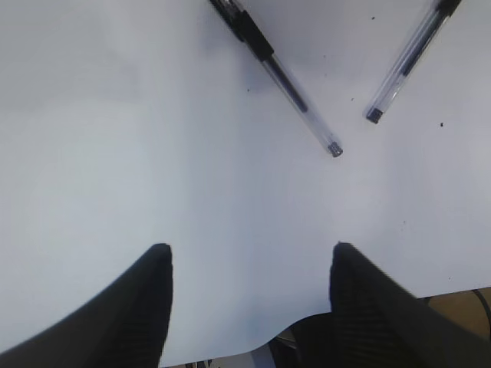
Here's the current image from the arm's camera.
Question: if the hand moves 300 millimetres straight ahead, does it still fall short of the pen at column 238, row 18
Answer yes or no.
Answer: no

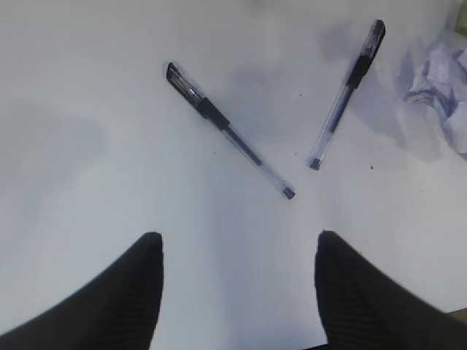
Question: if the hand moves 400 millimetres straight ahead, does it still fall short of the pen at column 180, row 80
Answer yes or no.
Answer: no

